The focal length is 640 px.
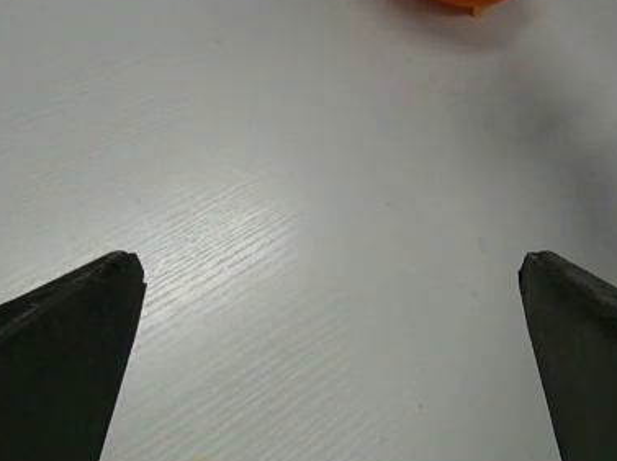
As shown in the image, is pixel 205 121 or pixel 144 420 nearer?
pixel 144 420

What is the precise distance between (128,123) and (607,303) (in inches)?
12.17

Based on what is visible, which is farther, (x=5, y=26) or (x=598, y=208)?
(x=598, y=208)

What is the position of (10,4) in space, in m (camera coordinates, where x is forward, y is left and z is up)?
(0.378, 0.174, 0.133)

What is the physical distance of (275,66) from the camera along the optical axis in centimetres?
41.8

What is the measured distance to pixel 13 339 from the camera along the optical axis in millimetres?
100

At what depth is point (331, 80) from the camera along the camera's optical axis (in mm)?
426

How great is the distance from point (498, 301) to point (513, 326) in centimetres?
1.7

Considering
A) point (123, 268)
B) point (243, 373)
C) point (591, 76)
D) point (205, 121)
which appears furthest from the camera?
point (591, 76)

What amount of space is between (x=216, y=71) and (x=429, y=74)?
158 millimetres

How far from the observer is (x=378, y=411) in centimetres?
32.7

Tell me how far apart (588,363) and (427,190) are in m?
0.303

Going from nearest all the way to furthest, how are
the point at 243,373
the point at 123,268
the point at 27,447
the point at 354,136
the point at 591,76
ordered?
the point at 27,447 < the point at 123,268 < the point at 243,373 < the point at 354,136 < the point at 591,76

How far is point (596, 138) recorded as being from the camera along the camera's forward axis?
48.3 cm

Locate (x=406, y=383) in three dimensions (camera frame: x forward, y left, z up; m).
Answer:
(0.339, -0.052, -0.080)

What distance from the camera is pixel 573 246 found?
0.421m

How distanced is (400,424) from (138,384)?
5.09 inches

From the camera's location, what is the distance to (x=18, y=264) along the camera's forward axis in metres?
0.309

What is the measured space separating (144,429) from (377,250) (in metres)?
0.157

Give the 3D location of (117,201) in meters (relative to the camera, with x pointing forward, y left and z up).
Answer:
(0.339, 0.098, 0.015)

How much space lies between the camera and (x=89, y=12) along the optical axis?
39.3 centimetres

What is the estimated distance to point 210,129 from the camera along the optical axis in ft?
1.240

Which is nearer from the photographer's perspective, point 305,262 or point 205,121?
point 305,262
